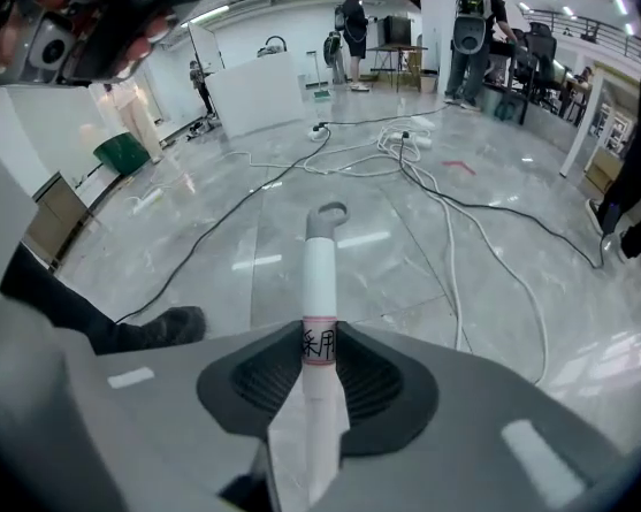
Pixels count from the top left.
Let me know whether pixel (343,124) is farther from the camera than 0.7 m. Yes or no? Yes.
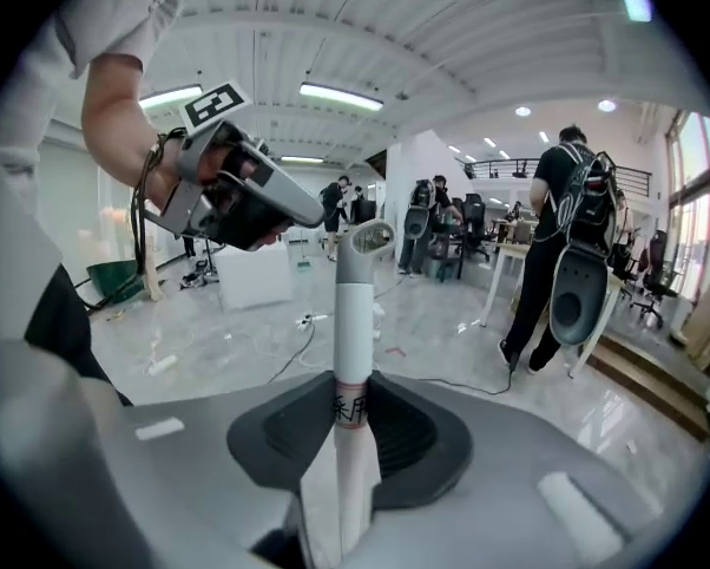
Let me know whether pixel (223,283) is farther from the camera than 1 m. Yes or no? Yes.
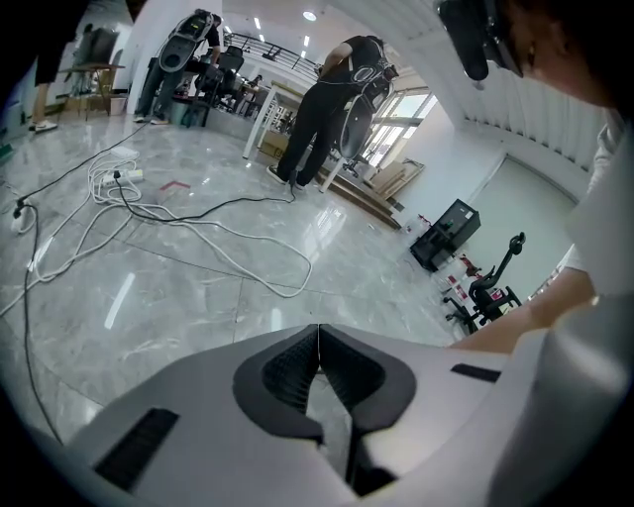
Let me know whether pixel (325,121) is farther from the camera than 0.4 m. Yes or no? Yes.
